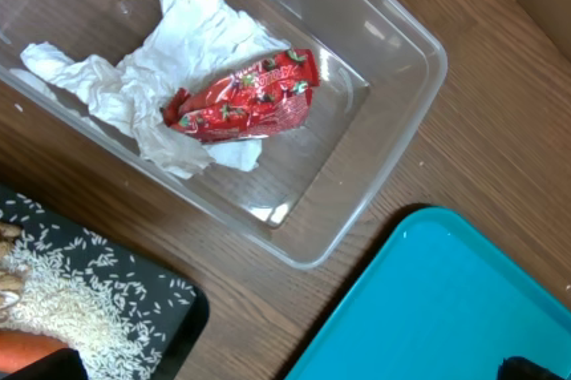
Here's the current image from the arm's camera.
### Straight-line distance, gripper fingertips to the black tray at 179,320? Measure in m.
0.294

### Which way and how far, on each of its three axes, should the hand travel to reach the red wrapper at 254,105? Measure in m. Count right and up and forward as positive.
-0.028, 0.010, 0.242

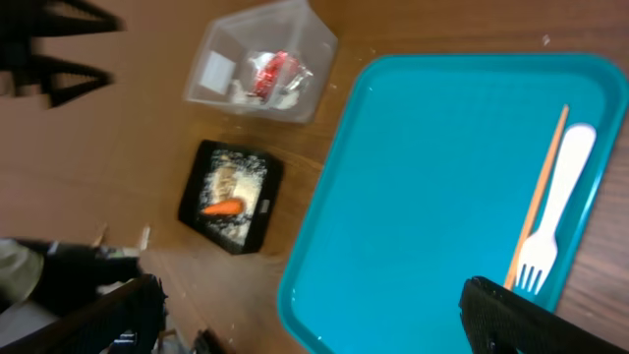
### Straight-line distance, gripper fingertips to the white fork at 538,254? Measure in m.
0.283

